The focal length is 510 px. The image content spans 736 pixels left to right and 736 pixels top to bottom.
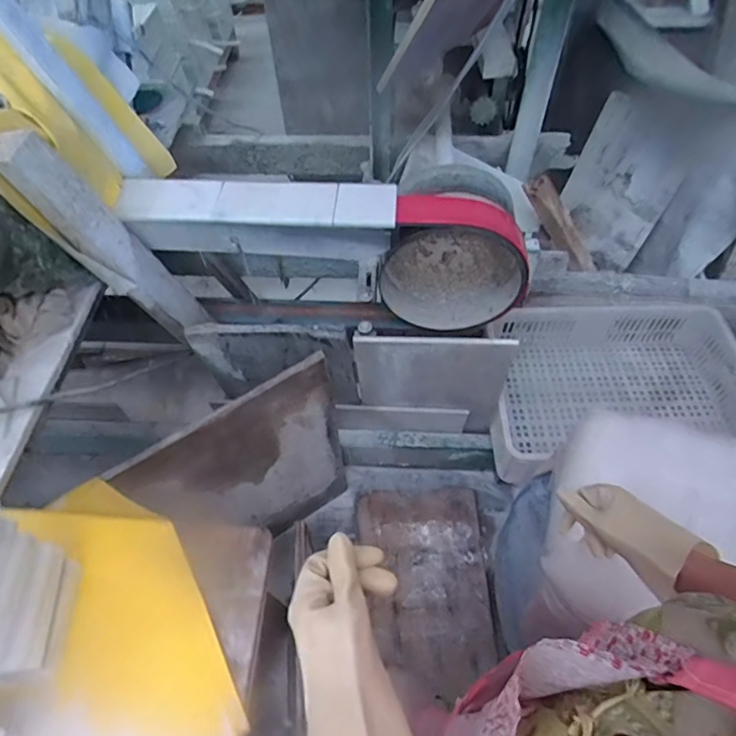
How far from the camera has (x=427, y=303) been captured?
1.094 m

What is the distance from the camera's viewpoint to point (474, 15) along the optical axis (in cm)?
99.3

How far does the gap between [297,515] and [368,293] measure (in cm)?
59.9

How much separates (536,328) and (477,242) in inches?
19.52

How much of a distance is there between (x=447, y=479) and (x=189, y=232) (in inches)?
38.13

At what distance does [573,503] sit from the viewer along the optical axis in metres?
0.600

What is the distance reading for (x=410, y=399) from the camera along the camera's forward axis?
45.54 inches

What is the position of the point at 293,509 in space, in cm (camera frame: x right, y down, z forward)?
(-18.5, 35.2, 126.5)

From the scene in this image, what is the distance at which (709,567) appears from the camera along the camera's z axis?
0.482 meters

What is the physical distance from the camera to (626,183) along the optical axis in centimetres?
156.0

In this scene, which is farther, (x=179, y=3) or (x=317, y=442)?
(x=179, y=3)

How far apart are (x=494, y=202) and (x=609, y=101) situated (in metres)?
0.875

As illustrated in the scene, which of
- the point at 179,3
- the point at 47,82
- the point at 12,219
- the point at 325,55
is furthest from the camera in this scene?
the point at 179,3

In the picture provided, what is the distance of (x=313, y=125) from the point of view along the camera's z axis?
1629 mm

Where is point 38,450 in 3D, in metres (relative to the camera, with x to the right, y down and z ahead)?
(-0.855, 0.214, 1.317)

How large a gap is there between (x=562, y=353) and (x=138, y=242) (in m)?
1.085

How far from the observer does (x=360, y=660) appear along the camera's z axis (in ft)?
1.237

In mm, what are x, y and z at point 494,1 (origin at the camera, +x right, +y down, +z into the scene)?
(239, -696, 964)

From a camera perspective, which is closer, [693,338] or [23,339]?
[23,339]

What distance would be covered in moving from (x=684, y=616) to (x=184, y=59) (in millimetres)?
2377

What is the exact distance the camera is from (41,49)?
2.464ft

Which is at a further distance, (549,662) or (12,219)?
(12,219)

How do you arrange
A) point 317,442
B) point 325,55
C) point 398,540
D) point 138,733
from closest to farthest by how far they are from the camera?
point 138,733, point 317,442, point 398,540, point 325,55
